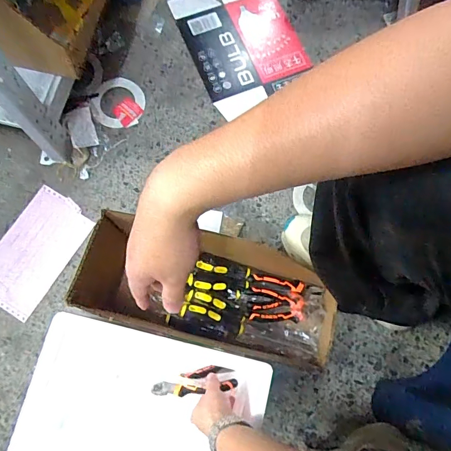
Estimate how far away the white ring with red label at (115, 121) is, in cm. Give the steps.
Edges: (89, 103), (145, 102)
Real size across the line of sight ≈ 12.1 cm
Apparent size = √((145 - 89)² + (103 - 102)²) = 56 px
Focal length ≈ 390 px
Distance from the camera = focal length · real size / apparent size = 390 · 12.1 / 56 = 84.3 cm
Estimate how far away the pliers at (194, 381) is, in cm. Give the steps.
Edges: (151, 389), (238, 379)
Real size across the line of sight ≈ 15.1 cm
Apparent size = √((238 - 151)² + (389 - 379)²) = 88 px
Distance from the camera = focal length · real size / apparent size = 390 · 15.1 / 88 = 66.9 cm
